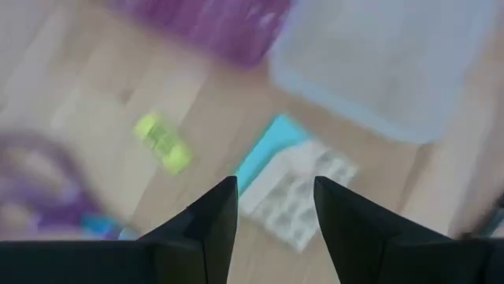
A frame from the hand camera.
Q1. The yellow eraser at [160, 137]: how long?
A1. 0.052 m.

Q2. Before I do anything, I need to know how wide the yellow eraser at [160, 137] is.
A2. 0.023 m.

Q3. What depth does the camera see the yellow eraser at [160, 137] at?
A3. 0.200 m.

